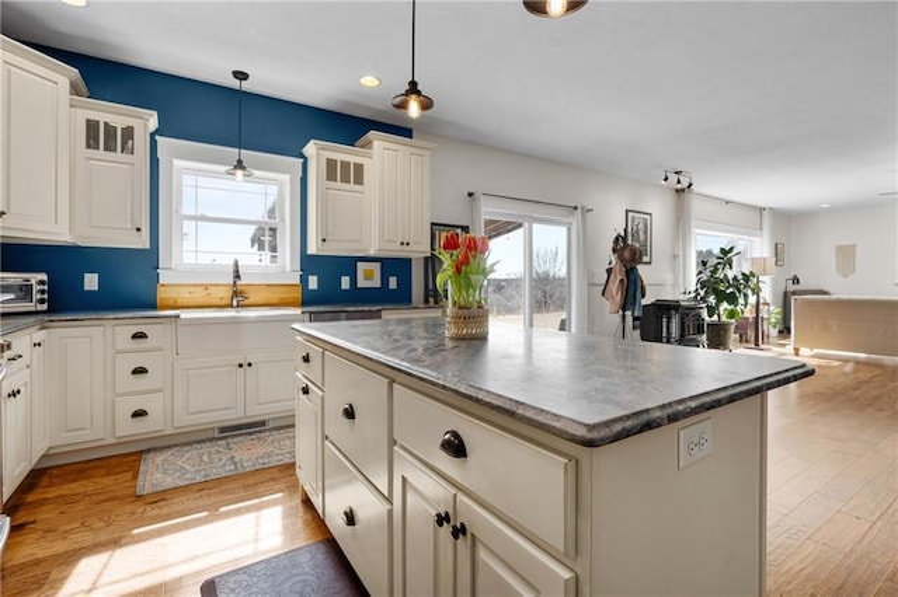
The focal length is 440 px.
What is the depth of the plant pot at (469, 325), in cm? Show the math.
Opposite edges: (445, 323), (489, 323)
Physical size ≈ 16.2 cm
Size in pixels = 489 - 445 = 44 px
Depth = focal length × physical size / size in pixels = 440 × 16.2 / 44 = 162.0 cm
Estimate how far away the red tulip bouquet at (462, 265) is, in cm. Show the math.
Opposite edges: (465, 233), (465, 308)
Physical size ≈ 26.8 cm
Size in pixels = 308 - 233 = 75 px
Depth = focal length × physical size / size in pixels = 440 × 26.8 / 75 = 157.2 cm
